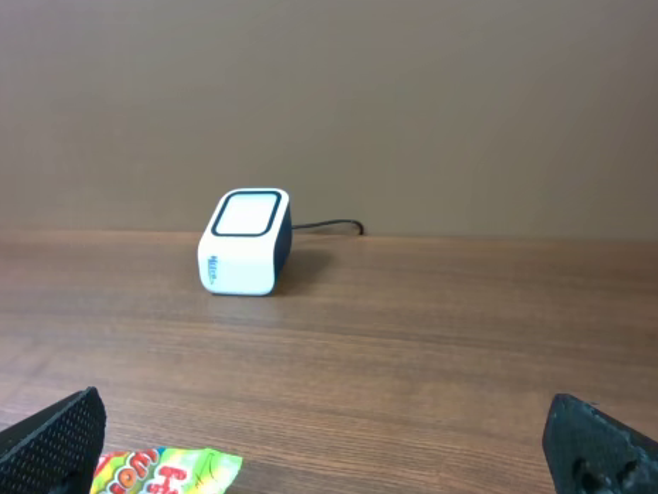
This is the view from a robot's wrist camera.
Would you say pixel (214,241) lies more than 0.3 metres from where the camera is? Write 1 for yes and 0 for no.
1
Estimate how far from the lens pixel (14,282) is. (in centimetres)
The distance from the camera to pixel (14,282) is 59.8 centimetres.
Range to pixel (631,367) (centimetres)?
Along the camera's viewing axis, pixel (631,367) is 37.4 centimetres out.
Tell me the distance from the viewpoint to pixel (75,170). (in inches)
The depth of pixel (75,170) is 27.9 inches.
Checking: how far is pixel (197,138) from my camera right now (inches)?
From the viewpoint of this photo, pixel (197,138) is 25.3 inches away.
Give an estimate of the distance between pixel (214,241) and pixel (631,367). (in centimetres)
The distance separating pixel (214,241) and pixel (631,367) is roughly 41.4 centimetres.
